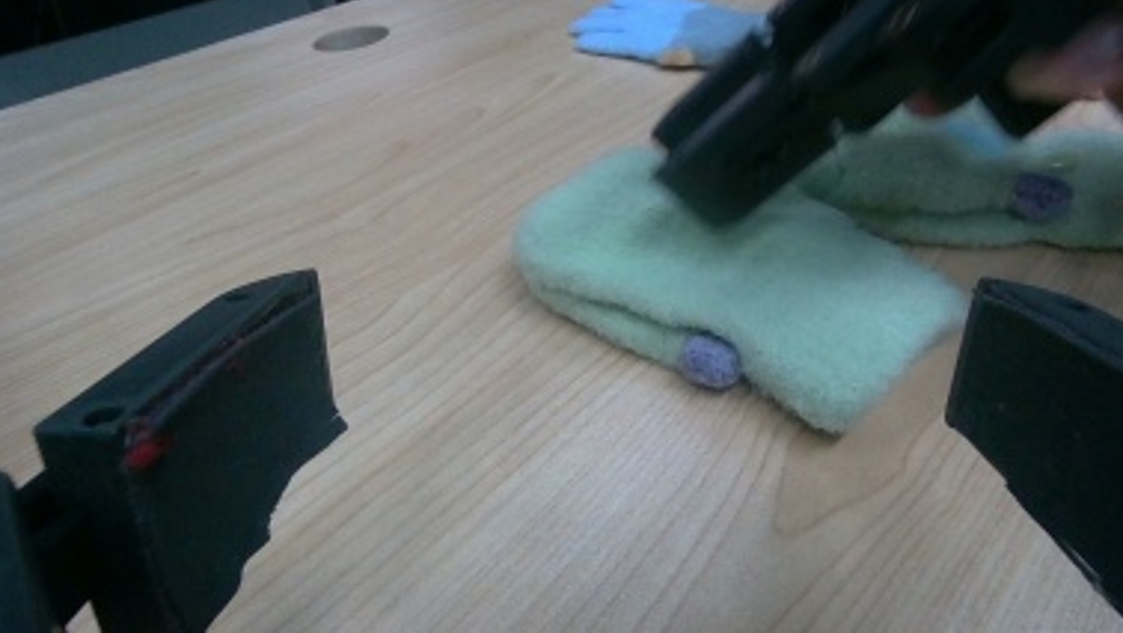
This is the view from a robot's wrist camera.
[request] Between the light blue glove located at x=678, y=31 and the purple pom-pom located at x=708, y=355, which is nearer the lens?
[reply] Depth-wise, of the purple pom-pom located at x=708, y=355 and the light blue glove located at x=678, y=31, the nearer is the purple pom-pom.
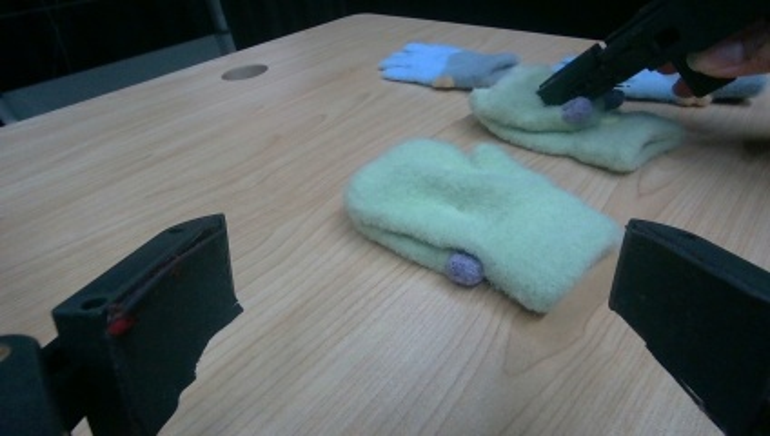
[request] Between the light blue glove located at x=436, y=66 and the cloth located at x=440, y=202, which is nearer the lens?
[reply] Depth-wise, of the cloth located at x=440, y=202 and the light blue glove located at x=436, y=66, the nearer is the cloth.
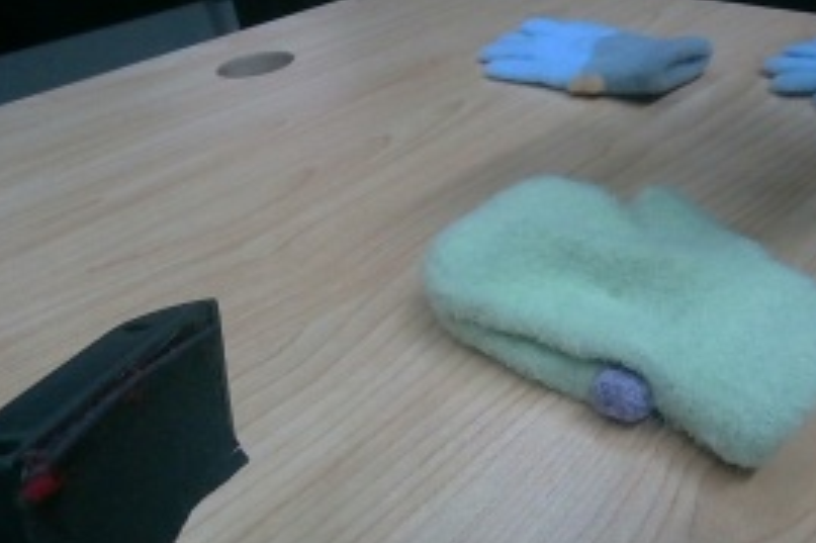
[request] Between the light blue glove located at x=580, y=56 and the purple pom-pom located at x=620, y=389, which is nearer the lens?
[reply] Depth-wise, of the purple pom-pom located at x=620, y=389 and the light blue glove located at x=580, y=56, the nearer is the purple pom-pom.
